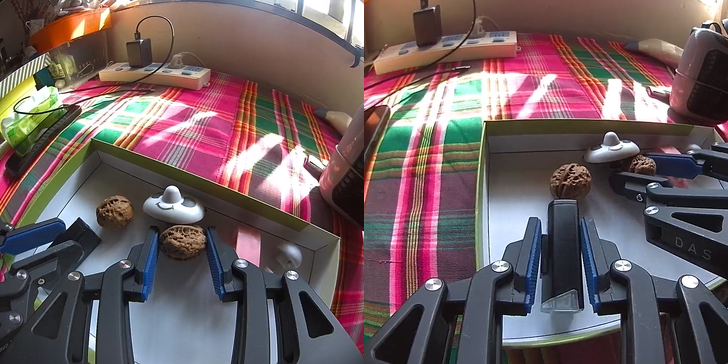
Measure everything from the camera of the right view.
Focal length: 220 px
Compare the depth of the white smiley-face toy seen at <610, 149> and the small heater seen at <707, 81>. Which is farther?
The small heater.
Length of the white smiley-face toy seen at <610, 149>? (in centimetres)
About 3.8 cm.
